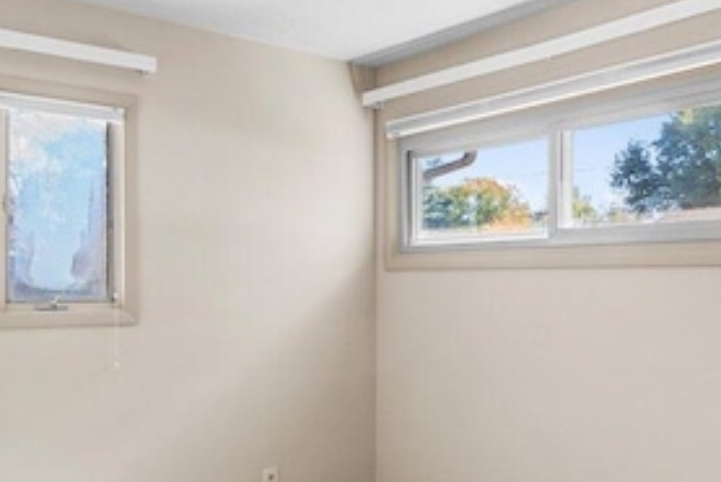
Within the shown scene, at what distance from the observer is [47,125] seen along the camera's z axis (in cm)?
322

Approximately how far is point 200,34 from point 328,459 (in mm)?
2025

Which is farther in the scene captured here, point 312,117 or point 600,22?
point 312,117

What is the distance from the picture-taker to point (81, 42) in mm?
3253

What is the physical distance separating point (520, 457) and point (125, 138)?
2069 mm

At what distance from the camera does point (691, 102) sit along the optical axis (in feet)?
9.46

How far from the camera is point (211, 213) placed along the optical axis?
3589mm

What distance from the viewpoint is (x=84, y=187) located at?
3.30m

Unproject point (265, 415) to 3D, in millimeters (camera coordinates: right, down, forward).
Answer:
(-432, 808, 3716)

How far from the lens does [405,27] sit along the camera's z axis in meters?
3.57

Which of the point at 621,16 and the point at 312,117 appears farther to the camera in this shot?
the point at 312,117

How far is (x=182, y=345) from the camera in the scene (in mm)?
3477

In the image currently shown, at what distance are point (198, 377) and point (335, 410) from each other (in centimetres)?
77

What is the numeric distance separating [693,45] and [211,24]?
1914 mm

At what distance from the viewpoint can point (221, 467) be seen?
11.7 feet

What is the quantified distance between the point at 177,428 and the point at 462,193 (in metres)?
1.66

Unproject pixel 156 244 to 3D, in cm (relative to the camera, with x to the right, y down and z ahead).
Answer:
(-84, 3, 342)

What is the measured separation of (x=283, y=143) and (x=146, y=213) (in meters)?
0.76

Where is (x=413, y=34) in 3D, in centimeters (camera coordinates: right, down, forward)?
(23, -89, 368)

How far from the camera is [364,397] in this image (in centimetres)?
407
